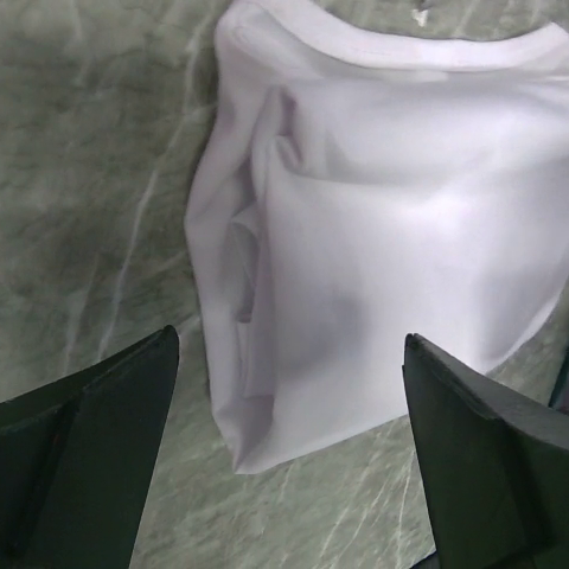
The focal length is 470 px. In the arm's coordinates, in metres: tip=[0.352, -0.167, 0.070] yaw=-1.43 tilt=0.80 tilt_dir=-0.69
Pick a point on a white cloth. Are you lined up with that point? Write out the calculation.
White cloth: pixel (389, 190)
Spot straight below the gripper: (214, 290)
Offset right in the picture ≈ 0.061 m
Offset up in the picture ≈ 0.040 m
Picture right, in the arm's axes = (cos(yaw), sin(yaw)) = (cos(-1.43), sin(-1.43)) = (0.140, -0.990)
Picture up, in the arm's axes = (-sin(yaw), cos(yaw)) = (0.990, 0.140)
Move = offset right × picture right + offset up × picture up = 0.061 × (0.140, -0.990) + 0.040 × (0.990, 0.140) = (0.048, -0.055) m
Target = tip + move = (0.352, -0.167) + (0.048, -0.055) = (0.400, -0.222) m
Distance to move = √(0.048² + (-0.055)²) = 0.073 m
Lined up (within 0.02 m)? 0.073 ≥ 0.02, so no
